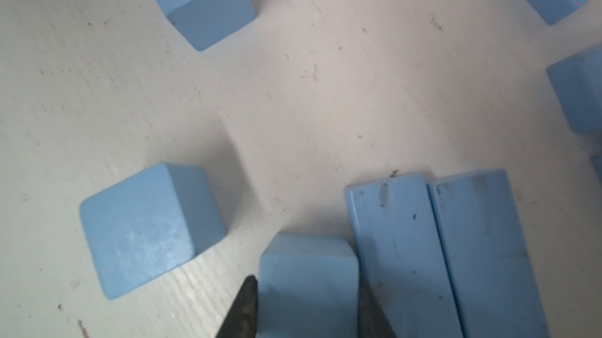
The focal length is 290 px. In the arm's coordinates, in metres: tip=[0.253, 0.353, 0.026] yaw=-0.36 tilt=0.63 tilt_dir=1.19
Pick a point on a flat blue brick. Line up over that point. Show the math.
Flat blue brick: at (398, 267)
Where the gripper would land: (312, 295)
Offset right in the image ~ 0.031 m
Offset up in the image ~ 0.006 m
Image right, in the arm's axes = (cos(yaw), sin(yaw)) = (cos(-0.36), sin(-0.36)) = (0.936, -0.352)
Image up, in the arm's axes = (-sin(yaw), cos(yaw)) = (0.352, 0.936)
Move = offset right * image right + offset up * image up = 0.031 * (0.936, -0.352) + 0.006 * (0.352, 0.936) = (0.031, -0.005) m
Target = tip + move = (0.253, 0.353) + (0.031, -0.005) = (0.284, 0.348) m
Distance to move = sqrt(0.031**2 + (-0.005)**2) = 0.031 m
Lined up before the move (within 0.02 m)? 0.031 >= 0.02, so no
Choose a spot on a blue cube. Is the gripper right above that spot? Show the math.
Blue cube: at (308, 320)
Where the gripper would land: (312, 295)
Offset right in the image ~ -0.001 m
Offset up in the image ~ -0.003 m
Image right, in the arm's axes = (cos(yaw), sin(yaw)) = (cos(-0.36), sin(-0.36)) = (0.936, -0.352)
Image up, in the arm's axes = (-sin(yaw), cos(yaw)) = (0.352, 0.936)
Move = offset right * image right + offset up * image up = -0.001 * (0.936, -0.352) + (-0.003) * (0.352, 0.936) = (-0.002, -0.002) m
Target = tip + move = (0.253, 0.353) + (-0.002, -0.002) = (0.251, 0.351) m
Distance to move = sqrt((-0.002)**2 + (-0.002)**2) = 0.003 m
Lined up (within 0.02 m)? 0.003 < 0.02, so yes
